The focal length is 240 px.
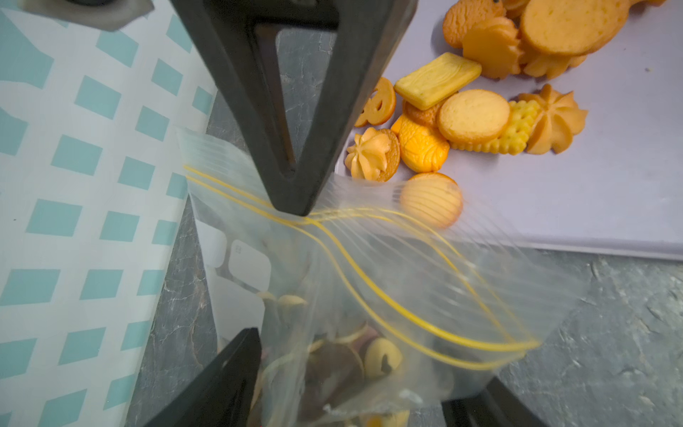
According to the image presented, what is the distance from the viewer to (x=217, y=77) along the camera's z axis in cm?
7.1

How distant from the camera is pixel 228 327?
0.227 m

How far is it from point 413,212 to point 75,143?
1.084 feet

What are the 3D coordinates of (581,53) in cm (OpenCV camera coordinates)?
(13.5, -8.2, 13.6)

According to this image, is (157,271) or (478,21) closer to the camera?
(478,21)

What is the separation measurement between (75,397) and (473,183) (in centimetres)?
43.2

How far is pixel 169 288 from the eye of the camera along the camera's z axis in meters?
0.272

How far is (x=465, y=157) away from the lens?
175mm

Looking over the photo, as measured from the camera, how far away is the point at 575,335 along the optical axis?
0.134 meters

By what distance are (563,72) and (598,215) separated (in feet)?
0.305

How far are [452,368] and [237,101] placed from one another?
0.107 meters

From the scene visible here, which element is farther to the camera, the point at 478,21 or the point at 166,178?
the point at 166,178

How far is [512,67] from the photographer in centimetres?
15.8

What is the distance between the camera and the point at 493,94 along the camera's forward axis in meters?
0.155

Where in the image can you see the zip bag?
[369, 280]

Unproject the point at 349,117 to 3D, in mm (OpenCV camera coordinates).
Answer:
(1, -24, 69)

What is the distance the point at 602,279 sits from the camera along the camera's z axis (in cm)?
13.5

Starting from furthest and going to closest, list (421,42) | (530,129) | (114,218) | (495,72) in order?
(114,218), (421,42), (495,72), (530,129)
